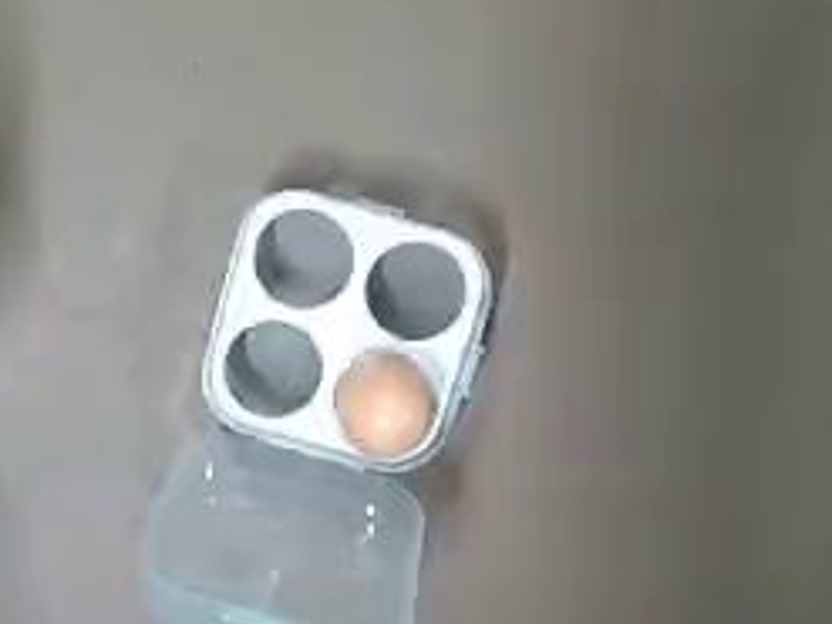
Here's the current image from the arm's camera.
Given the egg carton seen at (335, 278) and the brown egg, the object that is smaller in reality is the brown egg.
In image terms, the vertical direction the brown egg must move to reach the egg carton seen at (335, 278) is up.
